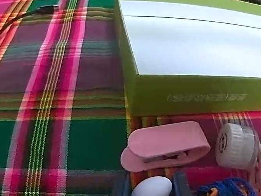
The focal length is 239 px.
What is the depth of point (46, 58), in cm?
18.4
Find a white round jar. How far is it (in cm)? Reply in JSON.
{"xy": [233, 145], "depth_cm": 12.7}
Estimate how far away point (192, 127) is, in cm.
13.3
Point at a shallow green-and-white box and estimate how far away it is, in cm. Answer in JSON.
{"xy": [227, 90], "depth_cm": 14.9}
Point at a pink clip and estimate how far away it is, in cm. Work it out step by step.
Location: (165, 146)
Opposite edges: (121, 153), (207, 140)
Size in the image = sqrt((207 - 121)**2 + (153 - 140)**2) = 87 px
Actual size ~ 4.8 cm
Distance from the camera = focal length * actual size / size in the image = 239 * 4.8 / 87 = 13.2 cm
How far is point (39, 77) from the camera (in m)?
0.169
